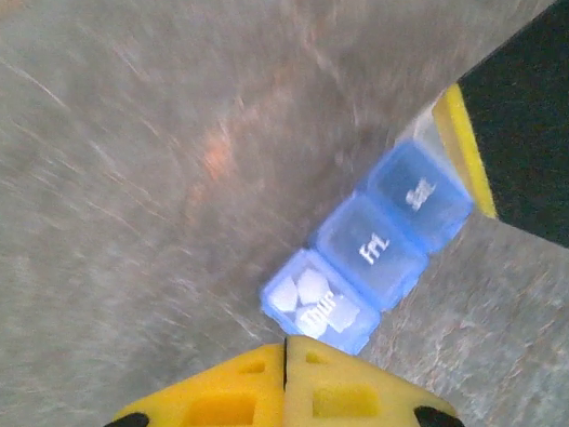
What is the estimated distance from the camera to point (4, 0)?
15.9cm

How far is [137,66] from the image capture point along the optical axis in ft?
0.548

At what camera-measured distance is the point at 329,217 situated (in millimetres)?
162

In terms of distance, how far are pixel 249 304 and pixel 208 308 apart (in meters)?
0.016

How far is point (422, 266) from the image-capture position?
161mm

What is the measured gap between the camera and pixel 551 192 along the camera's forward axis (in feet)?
0.290

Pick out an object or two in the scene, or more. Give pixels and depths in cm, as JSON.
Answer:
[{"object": "containers", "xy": [367, 251], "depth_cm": 15.8}]

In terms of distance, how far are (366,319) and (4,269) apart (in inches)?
5.27

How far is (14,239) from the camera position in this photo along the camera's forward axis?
0.509ft

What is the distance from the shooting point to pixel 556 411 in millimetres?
194

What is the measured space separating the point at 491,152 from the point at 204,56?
122 millimetres

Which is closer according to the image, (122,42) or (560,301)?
(122,42)

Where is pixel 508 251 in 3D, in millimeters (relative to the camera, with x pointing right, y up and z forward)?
(103, -17, 194)

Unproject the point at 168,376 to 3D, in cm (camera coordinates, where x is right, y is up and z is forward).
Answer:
(-4.4, -6.2, 16.3)

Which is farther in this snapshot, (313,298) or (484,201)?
(313,298)

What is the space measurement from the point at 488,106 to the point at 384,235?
0.076 meters

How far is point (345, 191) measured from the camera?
181 mm
